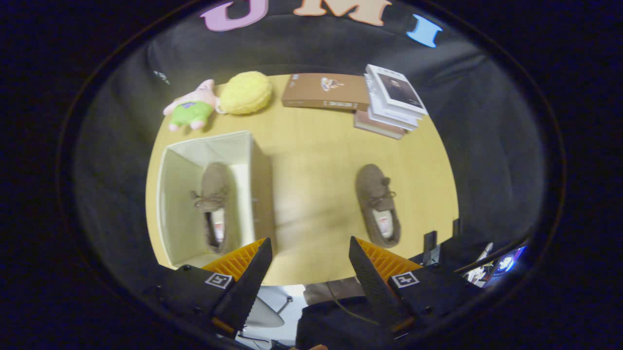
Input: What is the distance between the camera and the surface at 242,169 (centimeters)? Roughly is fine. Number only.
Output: 38
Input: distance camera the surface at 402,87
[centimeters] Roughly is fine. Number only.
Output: 40
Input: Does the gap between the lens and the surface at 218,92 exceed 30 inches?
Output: no
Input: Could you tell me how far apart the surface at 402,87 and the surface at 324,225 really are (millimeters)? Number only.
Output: 571
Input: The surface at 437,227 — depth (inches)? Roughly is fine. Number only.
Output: 16
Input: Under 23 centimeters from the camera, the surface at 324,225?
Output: no
